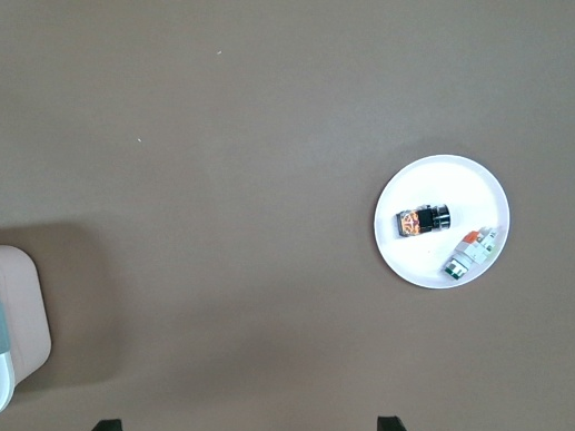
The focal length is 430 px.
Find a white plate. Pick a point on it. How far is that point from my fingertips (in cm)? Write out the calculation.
Where the fingertips would meet: at (250, 425), depth ≈ 16.4 cm
White plate: at (457, 183), depth ≈ 60.0 cm
Ahead = object depth - fingertip depth = 60.0 - 16.4 = 43.6 cm
Right of the fingertips ≈ 26.2 cm
Down from the fingertips ≈ -18.0 cm
Straight-line distance = √(ahead² + right² + down²) = √(43.6² + 26.2² + (-18.0)²) = 54.0 cm
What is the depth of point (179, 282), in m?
0.65
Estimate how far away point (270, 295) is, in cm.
64.1
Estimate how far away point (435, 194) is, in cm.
60.5
